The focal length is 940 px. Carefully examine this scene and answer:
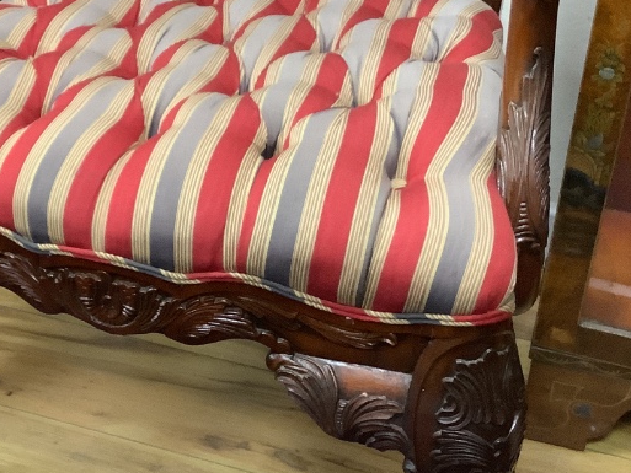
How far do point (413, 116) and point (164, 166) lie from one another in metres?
0.21

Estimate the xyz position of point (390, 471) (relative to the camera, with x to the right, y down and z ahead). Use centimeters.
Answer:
(9, 28, 112)

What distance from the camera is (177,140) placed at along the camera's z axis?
711mm

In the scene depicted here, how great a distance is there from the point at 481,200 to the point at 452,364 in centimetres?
12

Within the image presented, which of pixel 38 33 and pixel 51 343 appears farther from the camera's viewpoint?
pixel 51 343

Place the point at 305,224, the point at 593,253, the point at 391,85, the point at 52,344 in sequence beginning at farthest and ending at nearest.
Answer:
the point at 52,344
the point at 593,253
the point at 391,85
the point at 305,224

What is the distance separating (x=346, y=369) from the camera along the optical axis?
0.73 metres

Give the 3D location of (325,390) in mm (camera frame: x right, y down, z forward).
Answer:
(7, 119, 735)

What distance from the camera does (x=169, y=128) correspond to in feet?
2.42

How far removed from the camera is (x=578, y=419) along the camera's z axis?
1152 mm

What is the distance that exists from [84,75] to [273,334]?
0.29 metres

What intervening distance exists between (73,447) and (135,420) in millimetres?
85

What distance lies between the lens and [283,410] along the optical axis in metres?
1.20

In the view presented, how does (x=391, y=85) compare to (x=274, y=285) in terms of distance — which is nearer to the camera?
(x=274, y=285)

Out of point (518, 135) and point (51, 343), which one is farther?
point (51, 343)

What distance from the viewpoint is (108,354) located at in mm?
1263

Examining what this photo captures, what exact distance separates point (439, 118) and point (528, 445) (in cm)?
57

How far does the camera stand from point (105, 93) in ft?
2.52

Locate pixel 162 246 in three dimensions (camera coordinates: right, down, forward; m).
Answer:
(-0.11, 0.01, 0.68)

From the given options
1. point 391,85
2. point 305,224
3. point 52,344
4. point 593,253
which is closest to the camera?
point 305,224

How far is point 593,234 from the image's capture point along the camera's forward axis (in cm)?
104

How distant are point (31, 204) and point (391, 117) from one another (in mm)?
294

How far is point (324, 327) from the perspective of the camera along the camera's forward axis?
0.71 m
